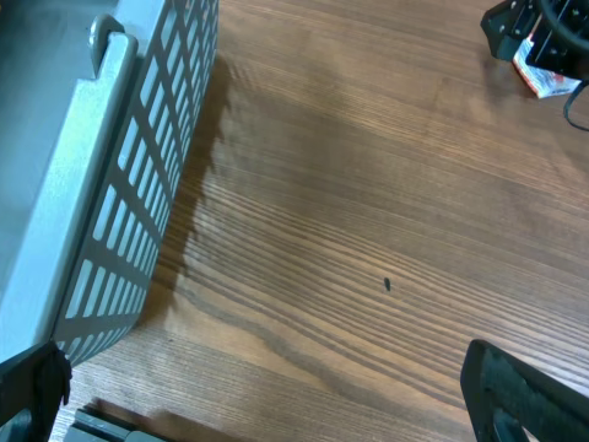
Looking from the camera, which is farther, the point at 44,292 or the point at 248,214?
the point at 248,214

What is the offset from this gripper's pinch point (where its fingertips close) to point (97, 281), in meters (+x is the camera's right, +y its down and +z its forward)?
(-0.089, -0.004, 0.094)

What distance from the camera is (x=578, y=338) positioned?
40.9 centimetres

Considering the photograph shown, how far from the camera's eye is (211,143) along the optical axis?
42.6 cm

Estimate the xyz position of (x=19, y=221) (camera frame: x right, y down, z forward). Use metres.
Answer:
(-0.261, 0.001, 0.355)

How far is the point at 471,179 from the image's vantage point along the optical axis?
17.53 inches

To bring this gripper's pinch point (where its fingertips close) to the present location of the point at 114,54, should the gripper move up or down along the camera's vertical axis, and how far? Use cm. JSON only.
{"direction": "up", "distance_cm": 8.7}

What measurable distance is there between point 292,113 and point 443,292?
247mm

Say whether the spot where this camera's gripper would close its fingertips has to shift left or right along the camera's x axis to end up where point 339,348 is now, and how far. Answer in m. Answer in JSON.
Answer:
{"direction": "right", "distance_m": 0.050}

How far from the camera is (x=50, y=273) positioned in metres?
0.104

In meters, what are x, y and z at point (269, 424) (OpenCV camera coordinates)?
(-0.023, 0.184, 0.358)

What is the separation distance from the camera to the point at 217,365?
36.6 cm

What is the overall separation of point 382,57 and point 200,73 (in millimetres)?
240

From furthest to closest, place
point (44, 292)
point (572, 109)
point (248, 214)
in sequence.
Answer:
1. point (572, 109)
2. point (248, 214)
3. point (44, 292)

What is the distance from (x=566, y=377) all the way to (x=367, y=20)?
0.441 meters

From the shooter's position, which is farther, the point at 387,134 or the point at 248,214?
the point at 387,134

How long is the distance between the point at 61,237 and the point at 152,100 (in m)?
0.126

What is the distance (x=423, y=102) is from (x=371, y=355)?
286mm

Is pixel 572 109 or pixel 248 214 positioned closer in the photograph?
pixel 248 214

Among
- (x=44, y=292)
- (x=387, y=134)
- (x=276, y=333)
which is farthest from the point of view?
(x=387, y=134)

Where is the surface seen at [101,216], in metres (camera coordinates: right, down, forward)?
(-0.086, -0.002, 0.170)

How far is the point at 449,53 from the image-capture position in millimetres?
490

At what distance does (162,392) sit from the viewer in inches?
13.98

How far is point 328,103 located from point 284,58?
77mm

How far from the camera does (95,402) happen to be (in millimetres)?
346

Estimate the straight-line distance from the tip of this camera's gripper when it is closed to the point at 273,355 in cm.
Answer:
29.4

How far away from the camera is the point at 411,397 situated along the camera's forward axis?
1.238 ft
